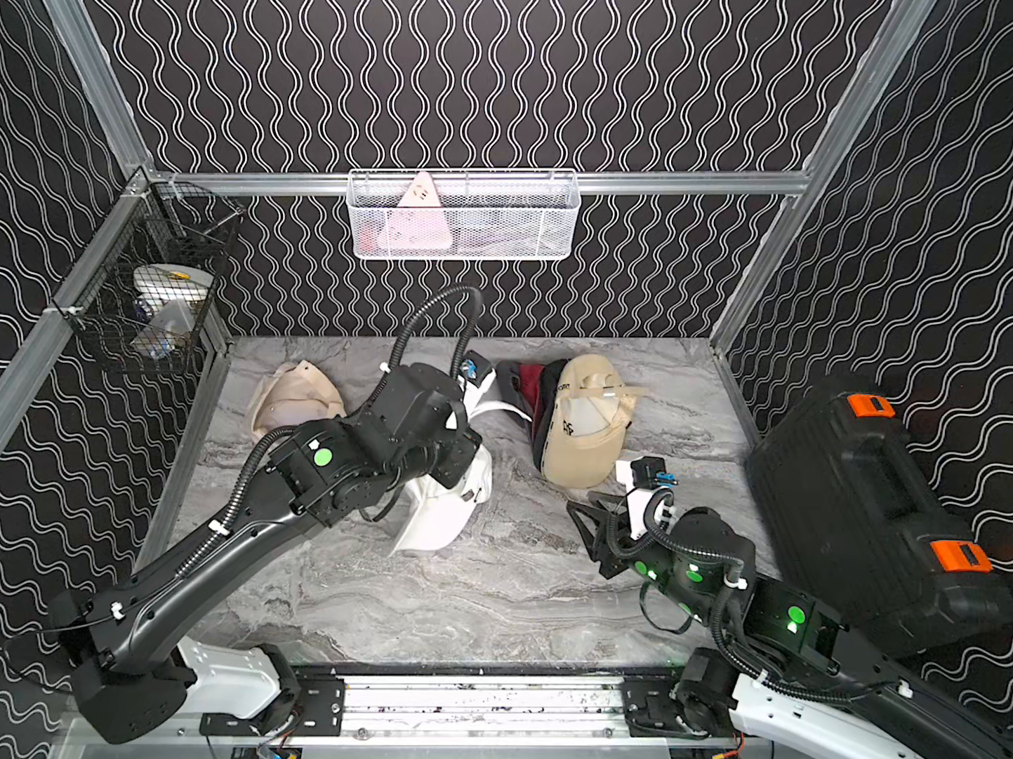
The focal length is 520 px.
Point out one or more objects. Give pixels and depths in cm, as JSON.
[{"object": "pink triangular card", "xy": [411, 230], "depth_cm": 89.4}, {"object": "black plastic tool case", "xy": [843, 479], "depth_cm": 75.6}]
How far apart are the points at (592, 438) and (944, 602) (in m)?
0.518
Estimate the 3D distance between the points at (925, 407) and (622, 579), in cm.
49.3
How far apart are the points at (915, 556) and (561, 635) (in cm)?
47.0
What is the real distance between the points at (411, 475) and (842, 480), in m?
0.657
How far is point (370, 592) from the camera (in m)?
0.869
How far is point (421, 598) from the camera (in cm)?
86.2
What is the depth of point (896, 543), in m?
0.665
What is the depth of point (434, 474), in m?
0.594
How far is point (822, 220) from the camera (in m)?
0.946
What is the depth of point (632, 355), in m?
1.210
